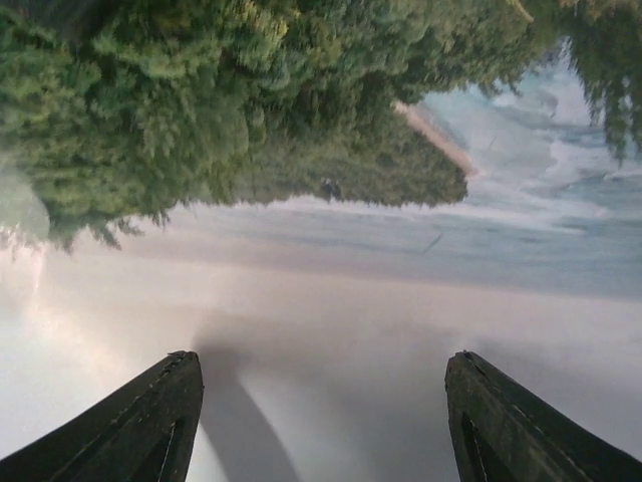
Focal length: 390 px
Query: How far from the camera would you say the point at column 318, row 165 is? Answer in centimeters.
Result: 11.8 centimeters.
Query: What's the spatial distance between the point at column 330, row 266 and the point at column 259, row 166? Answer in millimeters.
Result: 39 millimeters.
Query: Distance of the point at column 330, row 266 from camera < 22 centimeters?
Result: Yes.
